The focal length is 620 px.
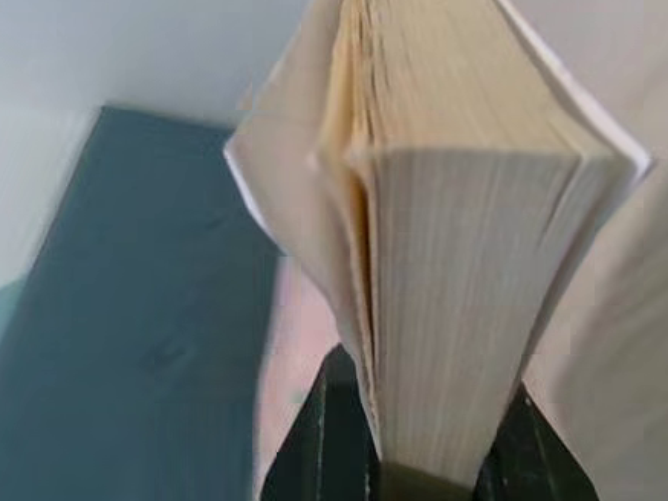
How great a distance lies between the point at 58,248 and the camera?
0.86 metres

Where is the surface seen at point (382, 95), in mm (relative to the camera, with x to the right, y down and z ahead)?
(5, -17, 67)

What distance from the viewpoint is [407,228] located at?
0.198 ft

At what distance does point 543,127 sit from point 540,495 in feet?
0.13

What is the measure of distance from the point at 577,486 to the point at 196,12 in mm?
893

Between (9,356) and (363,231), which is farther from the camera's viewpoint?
(9,356)

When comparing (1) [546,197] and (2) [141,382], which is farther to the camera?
(2) [141,382]

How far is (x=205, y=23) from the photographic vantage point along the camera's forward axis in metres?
0.87

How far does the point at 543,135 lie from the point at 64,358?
2.780 ft

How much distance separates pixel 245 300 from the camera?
0.87m

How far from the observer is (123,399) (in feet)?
2.60

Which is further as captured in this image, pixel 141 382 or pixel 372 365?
pixel 141 382

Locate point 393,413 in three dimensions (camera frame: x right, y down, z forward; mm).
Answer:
(7, 18, 67)

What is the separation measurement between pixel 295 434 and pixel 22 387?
832mm

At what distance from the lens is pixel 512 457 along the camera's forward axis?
7.0cm

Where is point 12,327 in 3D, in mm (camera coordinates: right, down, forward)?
(-421, 102, 816)

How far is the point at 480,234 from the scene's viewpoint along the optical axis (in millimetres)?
60

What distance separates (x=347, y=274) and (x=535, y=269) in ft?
0.06

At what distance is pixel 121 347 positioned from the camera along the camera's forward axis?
2.685 feet

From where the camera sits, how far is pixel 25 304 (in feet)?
2.72

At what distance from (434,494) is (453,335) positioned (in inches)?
0.87
